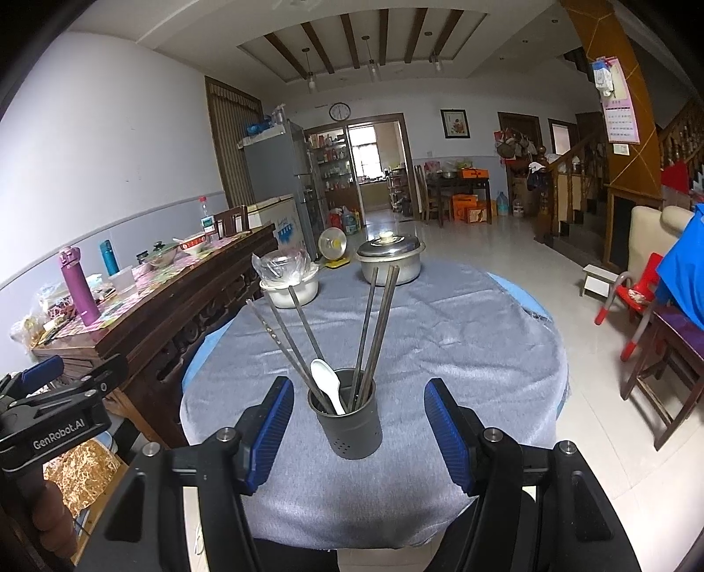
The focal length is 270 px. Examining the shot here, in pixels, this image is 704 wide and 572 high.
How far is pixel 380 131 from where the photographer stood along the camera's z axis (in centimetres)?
406.9

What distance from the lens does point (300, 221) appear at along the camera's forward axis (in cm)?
289.4

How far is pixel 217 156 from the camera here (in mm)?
2201

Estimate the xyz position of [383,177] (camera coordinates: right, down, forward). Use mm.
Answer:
(496, -2487, 4598)

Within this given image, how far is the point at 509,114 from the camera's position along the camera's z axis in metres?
3.366

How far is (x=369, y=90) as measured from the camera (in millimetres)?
3524

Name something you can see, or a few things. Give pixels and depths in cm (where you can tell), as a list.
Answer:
- lidded metal pot [390,260]
- white spoon [328,383]: 31.7 cm
- plastic-wrapped white bowl [288,284]
- round table [462,335]: 51.3 cm
- dark grey perforated utensil cup [348,420]: 27.7 cm

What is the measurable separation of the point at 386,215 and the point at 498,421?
16.411 ft

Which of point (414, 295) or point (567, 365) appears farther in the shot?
point (414, 295)

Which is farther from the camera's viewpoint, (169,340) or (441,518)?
(169,340)

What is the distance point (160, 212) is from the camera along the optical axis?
1493mm

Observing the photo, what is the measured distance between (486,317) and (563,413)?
0.764 metres

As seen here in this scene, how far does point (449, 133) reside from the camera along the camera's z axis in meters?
3.789

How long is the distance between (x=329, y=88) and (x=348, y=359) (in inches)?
191.75

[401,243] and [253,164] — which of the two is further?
[253,164]

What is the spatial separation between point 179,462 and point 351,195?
493.5 cm

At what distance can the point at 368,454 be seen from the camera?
1.049 feet

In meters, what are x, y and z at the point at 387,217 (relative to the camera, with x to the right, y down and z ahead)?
(0.583, -1.755, 4.860)
